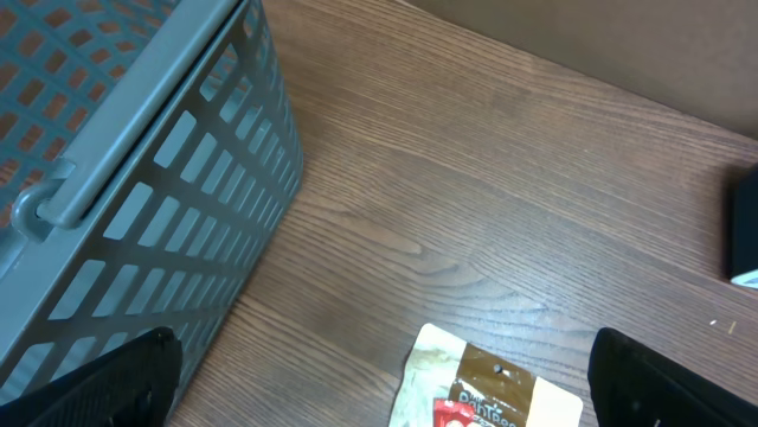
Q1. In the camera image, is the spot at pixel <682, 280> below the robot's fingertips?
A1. No.

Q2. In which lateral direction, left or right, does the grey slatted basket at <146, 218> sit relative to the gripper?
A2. For the grey slatted basket at <146, 218>, it's left.

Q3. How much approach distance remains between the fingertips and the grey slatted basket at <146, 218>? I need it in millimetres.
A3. 85 mm ahead.

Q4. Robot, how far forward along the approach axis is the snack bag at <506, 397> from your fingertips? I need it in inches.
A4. 6.5 in or so.

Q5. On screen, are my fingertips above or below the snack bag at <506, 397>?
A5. The fingertips appear above the snack bag at <506, 397> in the camera image.

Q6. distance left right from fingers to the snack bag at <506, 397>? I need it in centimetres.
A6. Close to 11.3 cm right.

